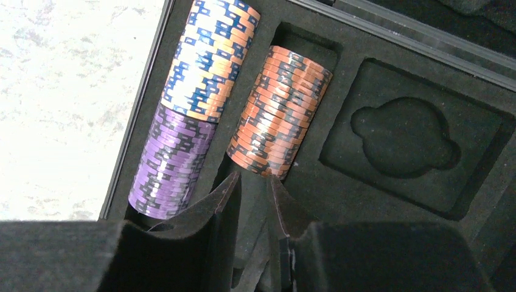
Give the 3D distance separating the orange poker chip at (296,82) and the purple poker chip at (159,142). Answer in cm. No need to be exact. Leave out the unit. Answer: 9
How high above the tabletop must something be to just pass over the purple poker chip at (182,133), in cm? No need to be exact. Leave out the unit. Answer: 7
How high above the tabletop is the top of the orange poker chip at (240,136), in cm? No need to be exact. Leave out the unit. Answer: 7
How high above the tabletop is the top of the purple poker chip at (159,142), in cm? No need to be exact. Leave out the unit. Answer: 7
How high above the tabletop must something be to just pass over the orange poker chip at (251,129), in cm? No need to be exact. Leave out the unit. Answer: 7
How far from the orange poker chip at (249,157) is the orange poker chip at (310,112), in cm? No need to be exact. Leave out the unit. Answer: 4
